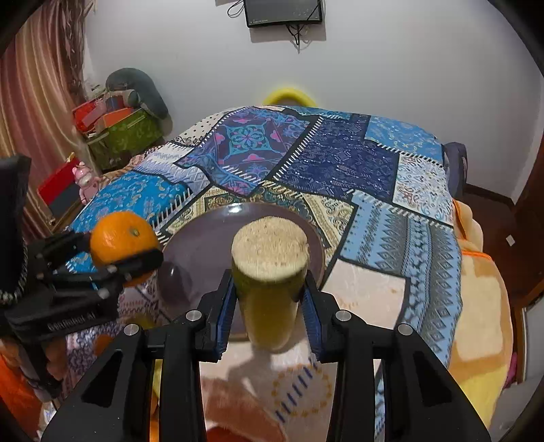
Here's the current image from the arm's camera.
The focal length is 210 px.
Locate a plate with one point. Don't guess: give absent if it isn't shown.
201,248
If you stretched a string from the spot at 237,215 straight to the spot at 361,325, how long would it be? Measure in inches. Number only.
9.6
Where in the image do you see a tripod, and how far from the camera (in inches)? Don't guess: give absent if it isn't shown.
absent
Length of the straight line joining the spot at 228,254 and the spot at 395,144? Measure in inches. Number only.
15.5
